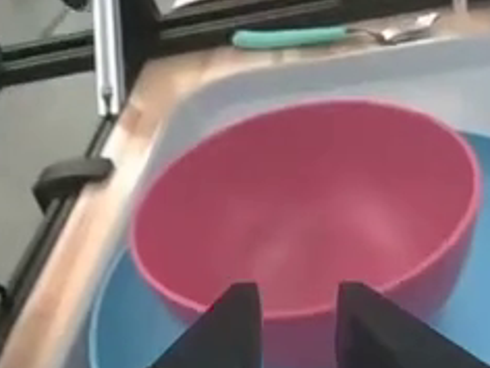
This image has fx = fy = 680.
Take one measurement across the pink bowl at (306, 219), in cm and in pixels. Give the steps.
Actual size ≈ 13.8 cm
Opposite edges: (177, 314), (462, 136)
Size in pixels = √((462 - 177)² + (314 - 136)²) = 336 px
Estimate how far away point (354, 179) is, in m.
0.33
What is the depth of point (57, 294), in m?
0.41
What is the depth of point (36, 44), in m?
0.75
